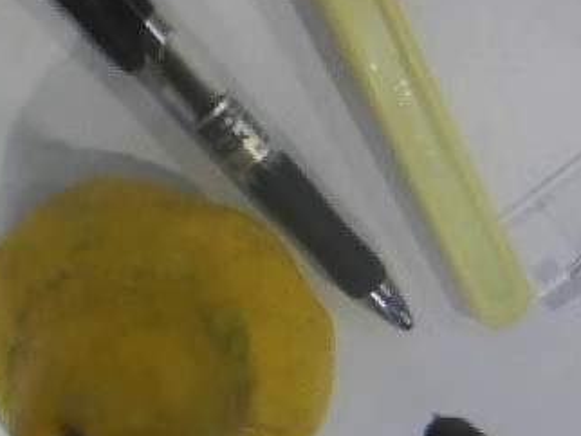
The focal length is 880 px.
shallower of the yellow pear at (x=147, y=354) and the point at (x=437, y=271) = The yellow pear at (x=147, y=354)
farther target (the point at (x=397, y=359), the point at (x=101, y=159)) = The point at (x=397, y=359)
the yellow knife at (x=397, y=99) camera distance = 0.198 metres
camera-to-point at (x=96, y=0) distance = 0.179 metres
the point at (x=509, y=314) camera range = 0.222 metres
